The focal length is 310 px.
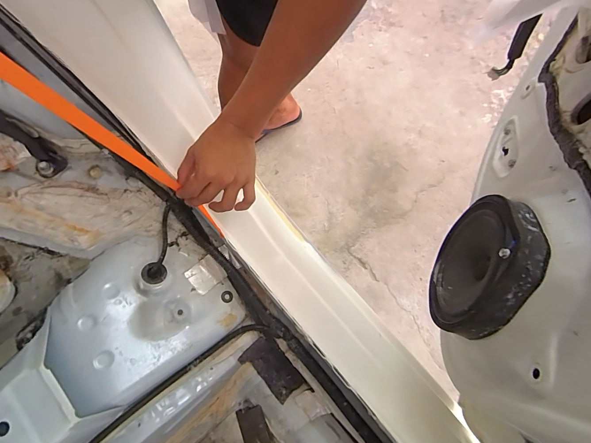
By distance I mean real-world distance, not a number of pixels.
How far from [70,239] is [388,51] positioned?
43.49 inches

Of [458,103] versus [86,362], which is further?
[458,103]

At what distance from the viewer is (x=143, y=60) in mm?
420

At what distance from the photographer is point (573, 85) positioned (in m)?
0.375

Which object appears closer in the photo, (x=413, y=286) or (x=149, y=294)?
(x=149, y=294)

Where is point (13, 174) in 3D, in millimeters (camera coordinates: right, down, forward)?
(-422, -70, 457)

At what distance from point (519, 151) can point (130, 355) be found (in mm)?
627

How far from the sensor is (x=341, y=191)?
3.190ft

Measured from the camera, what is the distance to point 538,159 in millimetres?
383

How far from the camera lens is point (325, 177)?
98.5 cm

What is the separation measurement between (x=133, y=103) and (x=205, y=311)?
328mm

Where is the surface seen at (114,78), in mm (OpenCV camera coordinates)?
(-235, -186, 398)

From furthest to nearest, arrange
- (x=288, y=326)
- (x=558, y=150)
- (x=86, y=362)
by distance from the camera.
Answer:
(x=288, y=326)
(x=86, y=362)
(x=558, y=150)

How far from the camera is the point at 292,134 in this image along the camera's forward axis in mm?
1021

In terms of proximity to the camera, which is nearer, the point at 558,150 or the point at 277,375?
the point at 558,150

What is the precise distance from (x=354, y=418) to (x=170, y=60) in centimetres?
60.9

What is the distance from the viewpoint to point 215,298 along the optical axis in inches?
20.44

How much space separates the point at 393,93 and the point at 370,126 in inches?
7.14

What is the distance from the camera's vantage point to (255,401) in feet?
1.934

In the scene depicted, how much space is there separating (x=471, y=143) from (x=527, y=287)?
890mm

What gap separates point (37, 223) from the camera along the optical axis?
475 mm

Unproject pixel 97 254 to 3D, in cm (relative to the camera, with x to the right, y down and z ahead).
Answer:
(-31.4, 5.2, 48.4)

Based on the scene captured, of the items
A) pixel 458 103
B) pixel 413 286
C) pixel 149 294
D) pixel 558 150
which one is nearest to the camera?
pixel 558 150
